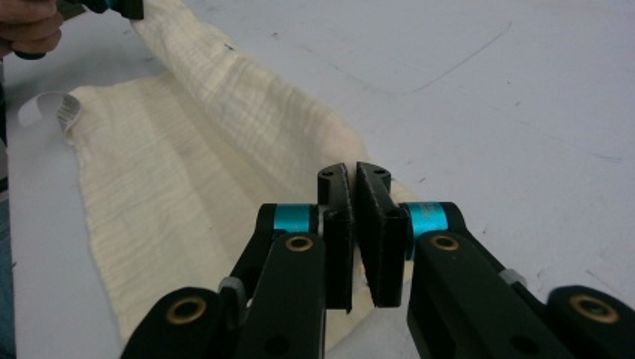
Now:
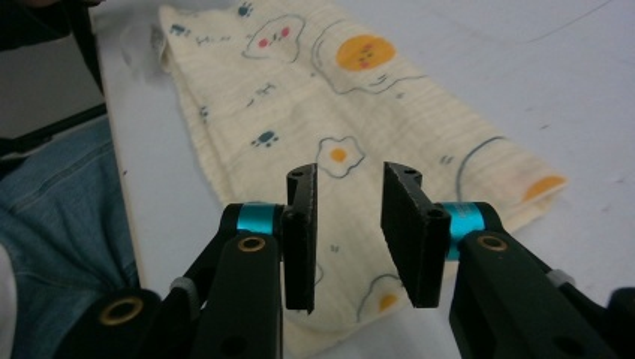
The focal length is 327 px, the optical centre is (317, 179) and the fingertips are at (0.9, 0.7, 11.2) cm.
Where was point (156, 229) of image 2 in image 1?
[38, 330]
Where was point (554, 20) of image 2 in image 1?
[436, 68]
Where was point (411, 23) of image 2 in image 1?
[311, 78]
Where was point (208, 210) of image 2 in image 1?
[97, 302]
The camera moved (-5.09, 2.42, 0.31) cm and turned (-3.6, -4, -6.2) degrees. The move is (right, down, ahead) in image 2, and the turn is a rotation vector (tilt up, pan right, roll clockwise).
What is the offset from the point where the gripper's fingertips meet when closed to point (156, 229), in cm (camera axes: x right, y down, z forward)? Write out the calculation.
Same point in image 1: (38, 330)
Lens distortion: small
Without the rotation = (38, 330) rotated by (3.6, 4, 6.2) degrees = (69, 271)
Parallax in x = 69 - 156 = -87 px
Pixels from centre = 69 - 317 = -248 px
Depth = (focal length * move right - pixels from centre * move ahead) / parallax = (327 * (-5.09) - (-248) * 0.31) / (-87) = (-1664.43 - (-76.88)) / (-87) = -1587.55 / (-87) = 18.2 cm
Right of the camera = (x - centre x) * depth / focal length = (156 - 317) * 18.2 / 327 = -9.0 cm
Down from the camera = (y - centre y) * depth / focal length = (229 - 179) * 18.2 / 327 = 2.8 cm
Offset = (right, down, depth) - fingertips = (-9.0, 2.8, 18.2) - (0.9, 0.7, 11.2) = (-9.9, 2.1, 7.0) cm
Would the fingertips close on that exact spot? no
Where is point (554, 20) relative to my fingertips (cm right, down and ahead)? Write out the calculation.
Same point in image 1: (436, 68)
Lens distortion: small
Without the rotation = (436, 68) rotated by (3.6, 4, 6.2) degrees = (479, 56)
Parallax in x = 479 - 554 = -75 px
Pixels from centre = 479 - 317 = 162 px
Depth = (focal length * move right - pixels from centre * move ahead) / parallax = (327 * (-5.09) - 162 * 0.31) / (-75) = (-1664.43 - 50.22) / (-75) = -1714.65 / (-75) = 22.9 cm
Right of the camera ~ 16.9 cm
Down from the camera ~ -11.2 cm
Offset = (right, down, depth) - fingertips = (16.9, -11.2, 22.9) - (0.9, 0.7, 11.2) = (16.0, -11.9, 11.7) cm
Would the fingertips close on that exact spot? no
